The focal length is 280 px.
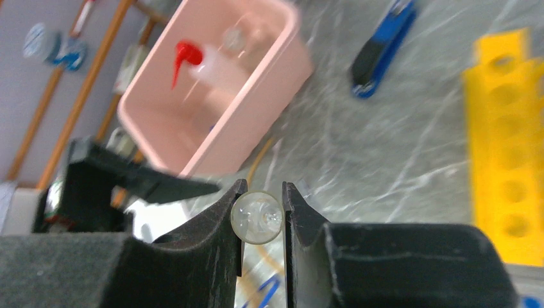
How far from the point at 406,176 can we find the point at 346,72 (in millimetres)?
188

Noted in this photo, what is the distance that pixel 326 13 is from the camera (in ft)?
1.587

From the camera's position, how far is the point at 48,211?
0.186 metres

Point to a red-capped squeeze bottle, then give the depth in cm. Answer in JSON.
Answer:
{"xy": [192, 57], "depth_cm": 42.9}

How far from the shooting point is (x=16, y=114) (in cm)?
56.6

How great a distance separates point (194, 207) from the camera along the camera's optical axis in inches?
21.64

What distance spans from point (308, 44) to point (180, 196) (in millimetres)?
356

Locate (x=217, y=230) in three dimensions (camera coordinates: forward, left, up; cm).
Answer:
(8.1, 1.7, -2.3)

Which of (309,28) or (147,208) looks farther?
(147,208)

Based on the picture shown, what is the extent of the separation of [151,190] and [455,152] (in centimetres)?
36.9

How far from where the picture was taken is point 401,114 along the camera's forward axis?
40.3 centimetres

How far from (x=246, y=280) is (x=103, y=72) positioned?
1.825ft

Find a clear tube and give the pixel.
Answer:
(256, 219)

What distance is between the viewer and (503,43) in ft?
0.924

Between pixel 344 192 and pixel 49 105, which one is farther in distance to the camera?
pixel 49 105

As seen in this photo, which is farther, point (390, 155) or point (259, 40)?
point (259, 40)

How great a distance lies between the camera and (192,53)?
42.5cm

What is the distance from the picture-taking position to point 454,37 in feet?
1.269

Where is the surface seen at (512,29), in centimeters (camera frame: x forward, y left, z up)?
(35.7, -30.5, 15.9)
